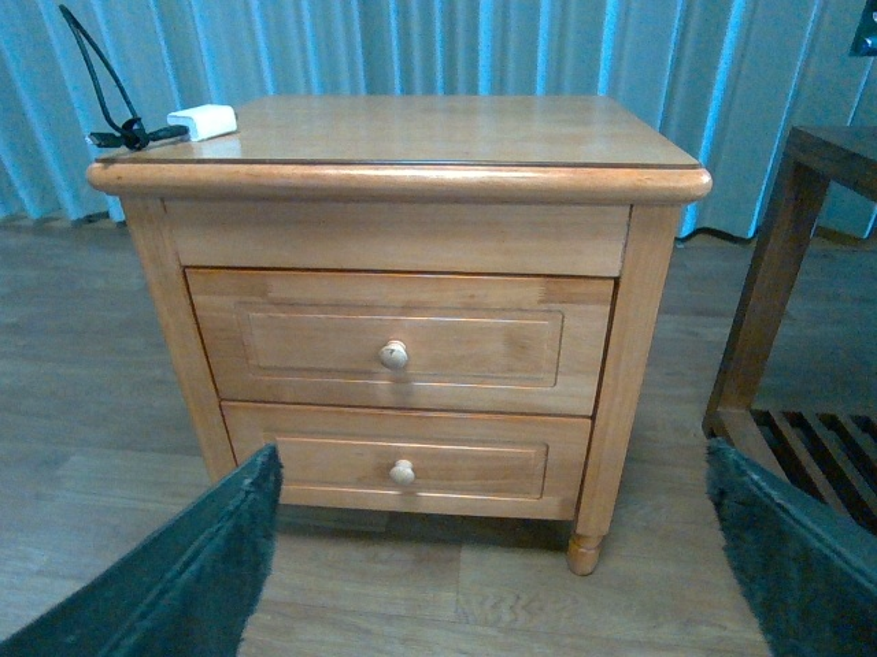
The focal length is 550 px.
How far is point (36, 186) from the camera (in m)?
1.845
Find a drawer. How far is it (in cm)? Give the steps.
Pixel: (491, 342)
Edge pixels: (202, 331), (603, 348)
Size in the image = √((603 - 202)² + (348 - 331)²) = 401 px
Physical size ≈ 36.7 cm
Distance = focal length × physical size / size in the image = 550 × 36.7 / 401 = 50.3 cm
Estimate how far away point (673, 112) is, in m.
1.541
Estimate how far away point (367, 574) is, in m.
0.663
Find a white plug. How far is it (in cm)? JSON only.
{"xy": [208, 122], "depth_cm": 48.5}
